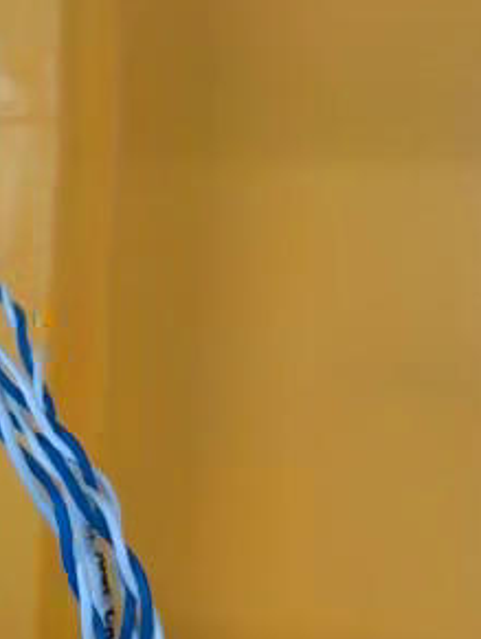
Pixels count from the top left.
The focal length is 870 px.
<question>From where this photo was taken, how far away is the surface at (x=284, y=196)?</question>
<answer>It's about 27.1 cm away.</answer>
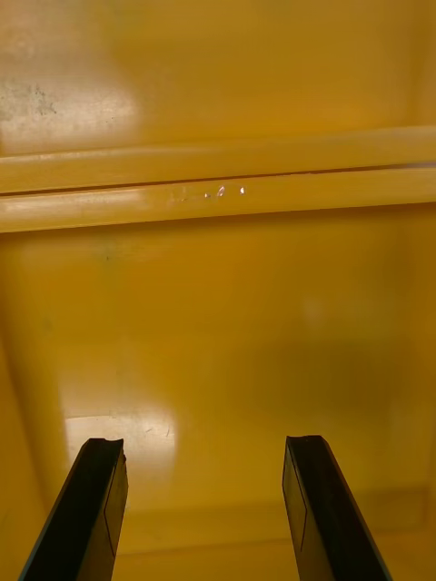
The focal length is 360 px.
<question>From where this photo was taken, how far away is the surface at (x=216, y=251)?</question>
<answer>It's about 22.2 cm away.</answer>
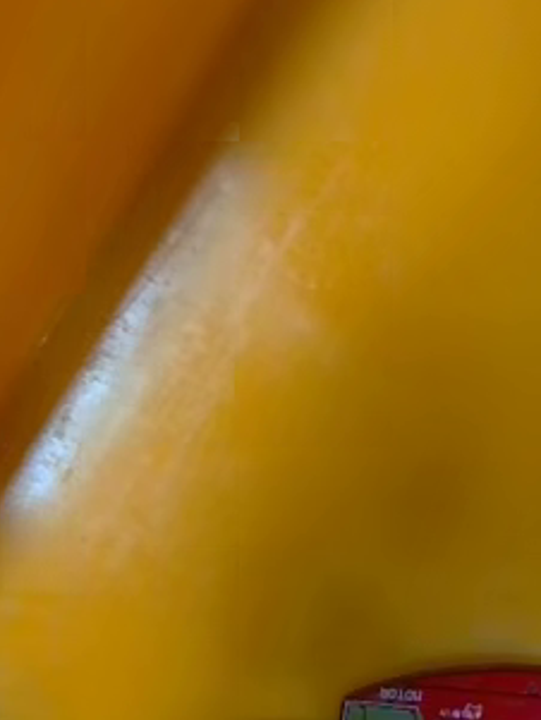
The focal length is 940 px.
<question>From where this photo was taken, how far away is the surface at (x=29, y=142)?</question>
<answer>It's about 11.3 cm away.</answer>
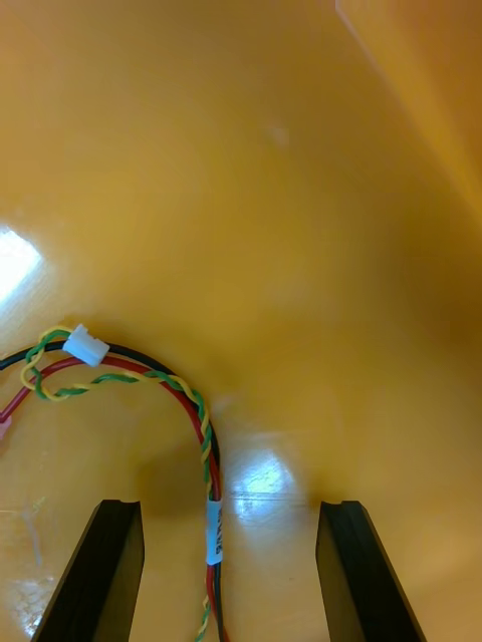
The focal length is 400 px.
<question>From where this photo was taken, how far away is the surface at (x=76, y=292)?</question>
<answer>It's about 8.8 cm away.</answer>
